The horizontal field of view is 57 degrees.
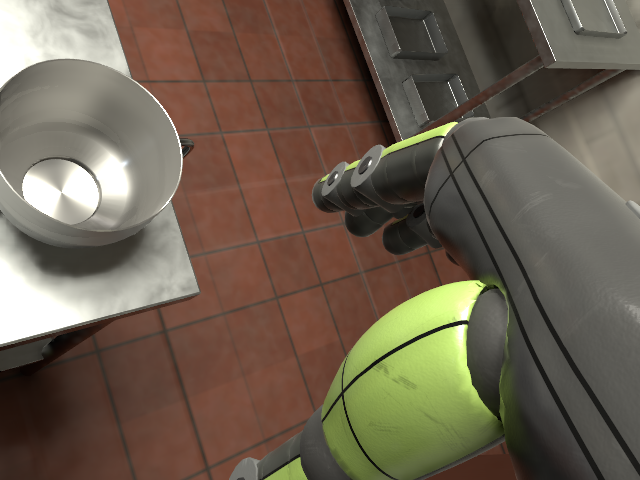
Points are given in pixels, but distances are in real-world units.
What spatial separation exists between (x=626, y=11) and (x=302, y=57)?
3.948 ft

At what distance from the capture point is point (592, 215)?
97mm

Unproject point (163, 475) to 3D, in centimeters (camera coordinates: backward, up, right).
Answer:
(-158.1, -62.9, -41.8)

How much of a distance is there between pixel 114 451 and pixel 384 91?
1520 millimetres

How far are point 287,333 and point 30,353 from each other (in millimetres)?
856

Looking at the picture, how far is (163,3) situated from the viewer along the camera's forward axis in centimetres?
206.8

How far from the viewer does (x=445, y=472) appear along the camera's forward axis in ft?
5.858

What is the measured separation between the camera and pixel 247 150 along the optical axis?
81.98 inches

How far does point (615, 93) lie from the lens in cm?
224.7

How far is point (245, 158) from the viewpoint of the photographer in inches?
81.35

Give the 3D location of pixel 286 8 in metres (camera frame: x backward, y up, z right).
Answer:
(-2.425, 0.949, -0.137)

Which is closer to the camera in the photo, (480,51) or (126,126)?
(126,126)

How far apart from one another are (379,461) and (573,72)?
8.379ft

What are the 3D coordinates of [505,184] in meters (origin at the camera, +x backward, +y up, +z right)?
(-0.110, 0.010, 0.035)

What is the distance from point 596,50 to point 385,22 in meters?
0.796

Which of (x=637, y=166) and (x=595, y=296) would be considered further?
(x=637, y=166)

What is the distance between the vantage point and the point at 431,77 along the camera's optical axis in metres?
2.373

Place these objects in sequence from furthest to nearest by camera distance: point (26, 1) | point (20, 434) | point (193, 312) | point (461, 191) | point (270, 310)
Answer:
point (270, 310) > point (193, 312) > point (20, 434) > point (26, 1) > point (461, 191)

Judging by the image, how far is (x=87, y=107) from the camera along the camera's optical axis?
726 mm

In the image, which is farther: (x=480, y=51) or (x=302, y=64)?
(x=480, y=51)

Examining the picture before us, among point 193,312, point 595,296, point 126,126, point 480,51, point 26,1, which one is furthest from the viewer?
point 480,51

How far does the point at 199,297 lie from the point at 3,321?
114.2 centimetres

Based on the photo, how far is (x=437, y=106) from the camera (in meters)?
2.389
